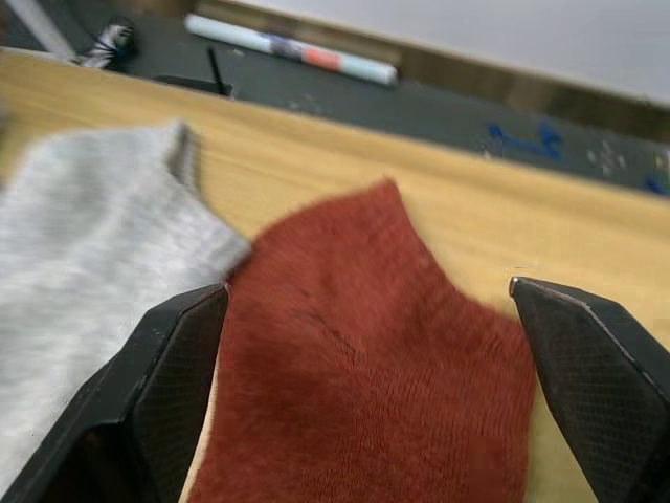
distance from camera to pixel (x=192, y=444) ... 7.6 centimetres
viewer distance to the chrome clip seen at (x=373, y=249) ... Not in frame
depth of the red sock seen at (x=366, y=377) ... 10.7 centimetres
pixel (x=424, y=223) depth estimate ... 13.6 centimetres
